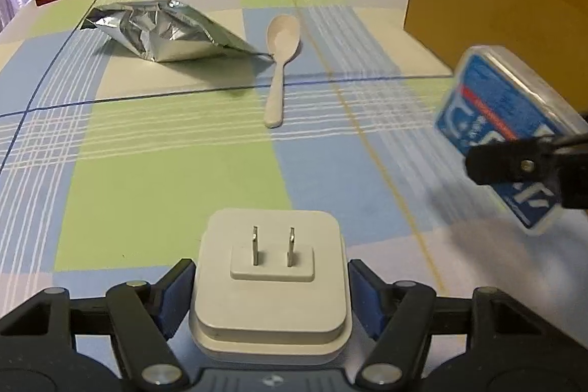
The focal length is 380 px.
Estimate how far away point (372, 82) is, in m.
0.337
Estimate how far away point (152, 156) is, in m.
0.260
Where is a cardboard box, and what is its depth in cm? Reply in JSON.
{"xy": [506, 5], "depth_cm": 25.8}
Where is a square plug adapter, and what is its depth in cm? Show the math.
Pixel: (269, 283)
Endpoints: (195, 280), (348, 288)
Apparent size = √((348 - 195)² + (288 - 280)²) = 153 px
Physical size ≈ 5.5 cm
Depth = focal length × physical size / apparent size = 380 × 5.5 / 153 = 13.7 cm
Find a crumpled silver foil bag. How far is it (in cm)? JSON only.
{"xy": [174, 31], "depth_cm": 31.1}
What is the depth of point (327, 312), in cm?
12.1
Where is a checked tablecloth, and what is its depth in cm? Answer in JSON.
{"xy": [128, 176], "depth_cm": 24.6}
